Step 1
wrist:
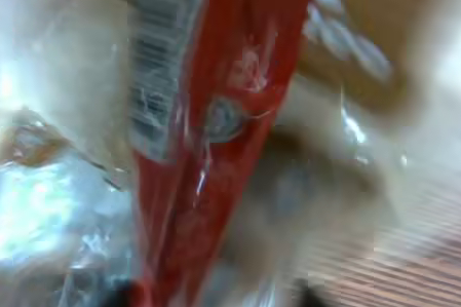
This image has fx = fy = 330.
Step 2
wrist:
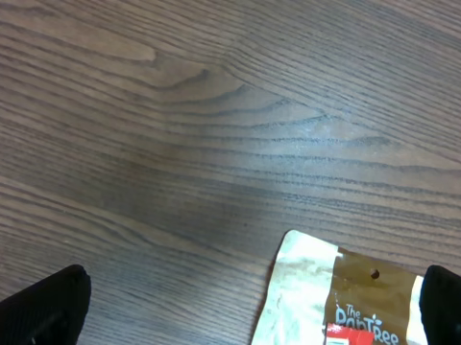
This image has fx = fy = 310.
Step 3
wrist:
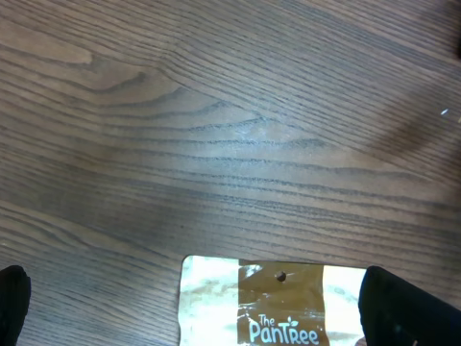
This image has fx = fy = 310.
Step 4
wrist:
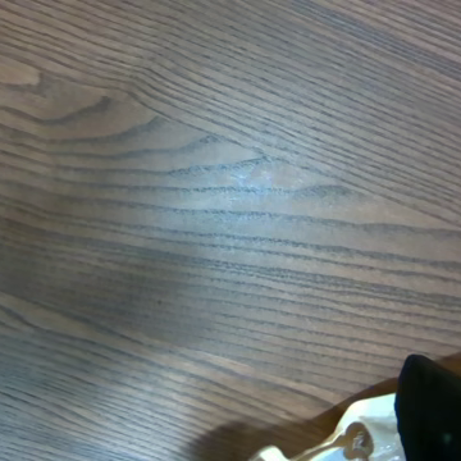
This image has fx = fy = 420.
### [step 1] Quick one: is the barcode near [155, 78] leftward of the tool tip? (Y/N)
Y

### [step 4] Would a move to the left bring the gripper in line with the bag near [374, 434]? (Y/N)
N

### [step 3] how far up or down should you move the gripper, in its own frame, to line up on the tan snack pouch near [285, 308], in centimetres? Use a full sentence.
In the eye-in-hand camera, the up/down gap between the gripper's aim and the tan snack pouch near [285, 308] is 13.9 cm down.

